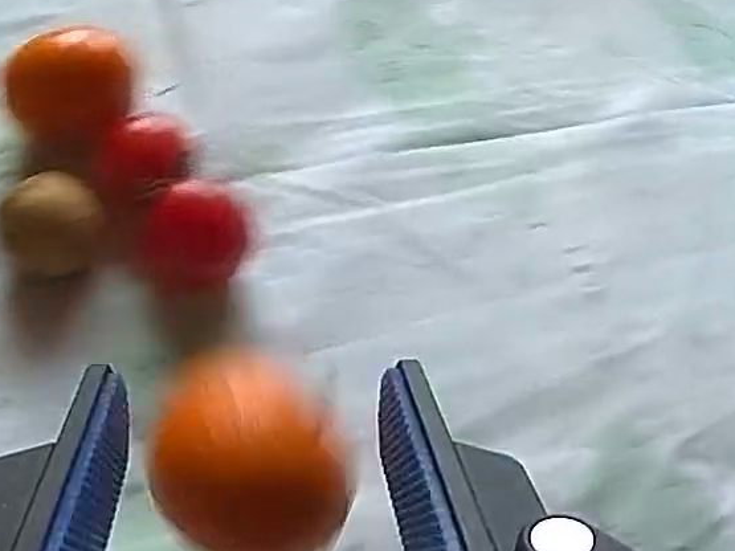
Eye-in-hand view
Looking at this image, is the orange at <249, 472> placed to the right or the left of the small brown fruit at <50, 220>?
right
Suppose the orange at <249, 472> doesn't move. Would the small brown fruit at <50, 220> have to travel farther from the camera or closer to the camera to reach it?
closer
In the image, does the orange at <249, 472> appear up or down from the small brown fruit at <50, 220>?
down
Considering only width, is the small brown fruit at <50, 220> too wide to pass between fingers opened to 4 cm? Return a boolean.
false
